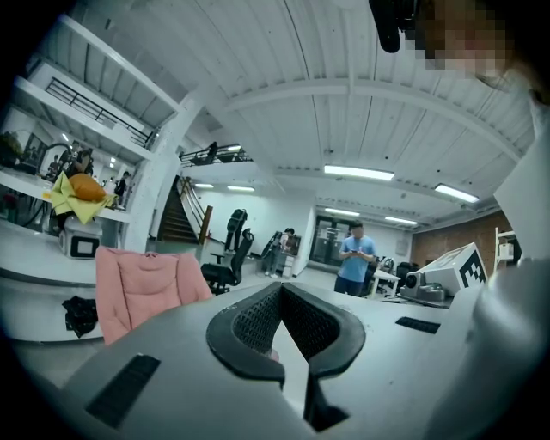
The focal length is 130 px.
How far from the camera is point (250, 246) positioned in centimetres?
178.8

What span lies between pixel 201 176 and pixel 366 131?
17.581ft

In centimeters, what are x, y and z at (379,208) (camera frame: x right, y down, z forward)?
(361.3, -36.1, 398.0)

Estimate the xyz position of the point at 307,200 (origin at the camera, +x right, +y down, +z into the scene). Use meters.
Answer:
(0.943, -0.582, 4.168)

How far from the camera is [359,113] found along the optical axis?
125.1 centimetres

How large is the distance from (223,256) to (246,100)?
7.544 feet

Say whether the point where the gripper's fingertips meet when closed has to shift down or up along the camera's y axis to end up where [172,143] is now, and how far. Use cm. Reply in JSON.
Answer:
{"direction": "up", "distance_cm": 82.2}

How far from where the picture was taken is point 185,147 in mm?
4642

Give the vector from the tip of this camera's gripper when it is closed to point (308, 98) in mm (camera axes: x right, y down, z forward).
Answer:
(382, -1589, 1181)

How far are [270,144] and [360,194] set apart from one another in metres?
2.935

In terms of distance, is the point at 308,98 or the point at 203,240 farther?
the point at 203,240

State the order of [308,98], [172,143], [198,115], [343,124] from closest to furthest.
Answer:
1. [172,143]
2. [308,98]
3. [343,124]
4. [198,115]

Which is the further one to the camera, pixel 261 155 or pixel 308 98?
pixel 261 155

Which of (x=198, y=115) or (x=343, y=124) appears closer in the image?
(x=343, y=124)

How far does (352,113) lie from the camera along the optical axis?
130.2 centimetres

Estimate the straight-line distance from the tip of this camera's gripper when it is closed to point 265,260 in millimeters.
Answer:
3818

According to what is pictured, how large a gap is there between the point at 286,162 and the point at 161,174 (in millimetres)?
2563

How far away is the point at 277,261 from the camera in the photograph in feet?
11.850

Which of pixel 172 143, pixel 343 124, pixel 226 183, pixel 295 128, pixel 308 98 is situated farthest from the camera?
pixel 226 183

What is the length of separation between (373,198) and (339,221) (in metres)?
1.852

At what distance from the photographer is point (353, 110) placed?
1250mm

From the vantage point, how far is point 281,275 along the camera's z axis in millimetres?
3627

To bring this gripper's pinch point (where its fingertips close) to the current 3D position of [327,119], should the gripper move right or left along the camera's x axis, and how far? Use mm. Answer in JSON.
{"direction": "right", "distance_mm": 706}

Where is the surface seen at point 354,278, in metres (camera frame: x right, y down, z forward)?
(1.086, 0.852, 1.614)

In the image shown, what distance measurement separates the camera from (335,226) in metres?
5.103

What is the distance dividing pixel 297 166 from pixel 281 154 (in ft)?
1.793

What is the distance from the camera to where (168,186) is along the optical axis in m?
2.628
